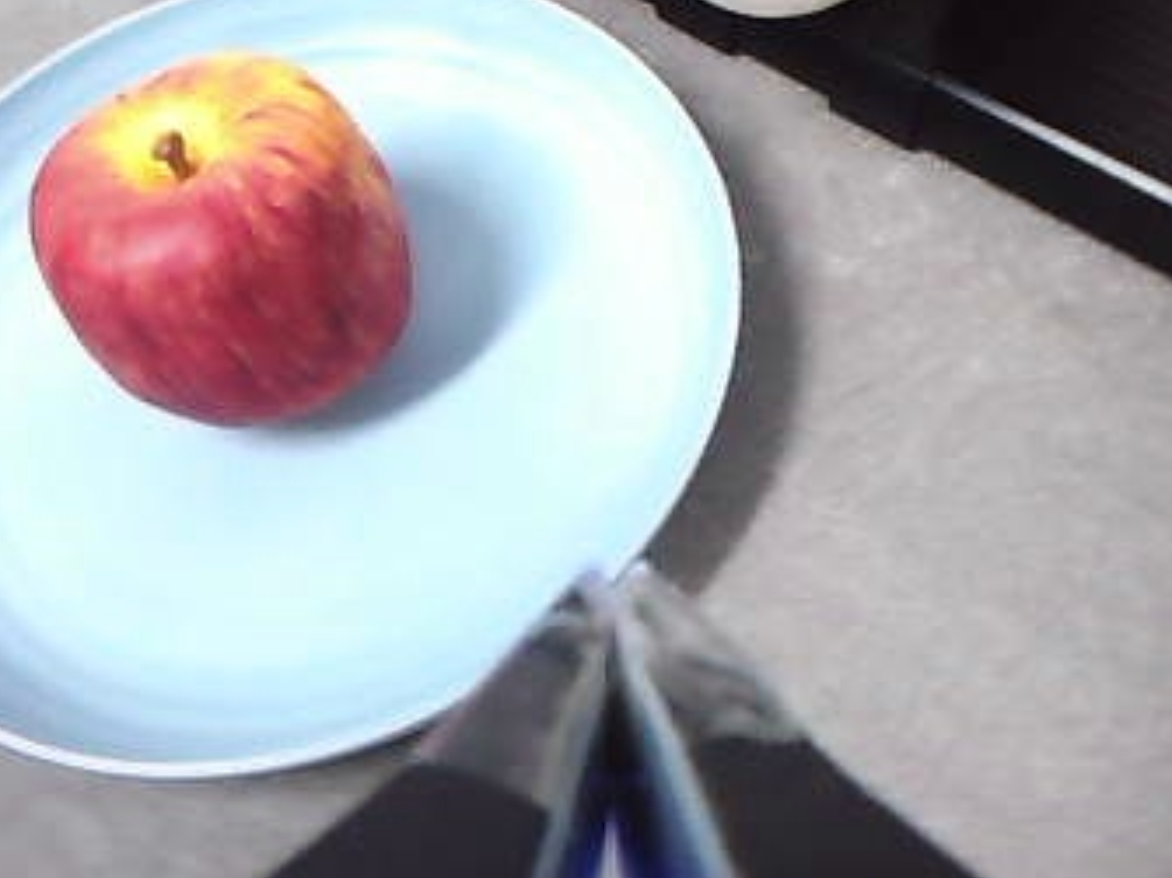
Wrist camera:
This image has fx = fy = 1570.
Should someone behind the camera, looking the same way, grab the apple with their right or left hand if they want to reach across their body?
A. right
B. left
A
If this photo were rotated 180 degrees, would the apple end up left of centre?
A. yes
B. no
B
